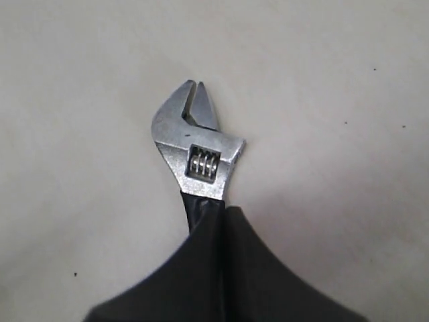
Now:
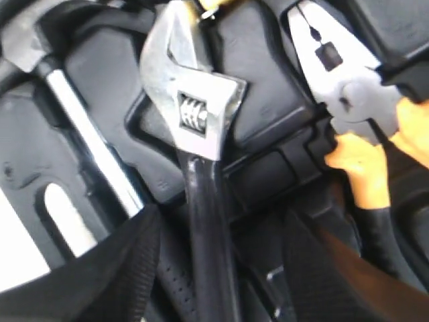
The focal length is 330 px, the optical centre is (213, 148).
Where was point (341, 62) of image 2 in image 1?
out of view
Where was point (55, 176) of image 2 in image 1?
out of view
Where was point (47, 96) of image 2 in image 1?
out of view
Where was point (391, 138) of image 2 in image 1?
out of view
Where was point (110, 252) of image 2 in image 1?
on the gripper
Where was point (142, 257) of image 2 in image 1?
on the gripper
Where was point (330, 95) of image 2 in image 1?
out of view
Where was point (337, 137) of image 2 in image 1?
out of view
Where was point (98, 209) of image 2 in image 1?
out of view
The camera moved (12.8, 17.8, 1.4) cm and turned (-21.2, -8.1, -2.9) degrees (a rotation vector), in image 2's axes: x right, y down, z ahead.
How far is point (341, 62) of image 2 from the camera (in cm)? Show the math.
Same point in image 1: out of view, so can't triangulate
Depth ≈ 12.3 cm
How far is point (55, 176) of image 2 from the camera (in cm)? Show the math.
Same point in image 1: out of view, so can't triangulate
Depth ≈ 15.9 cm
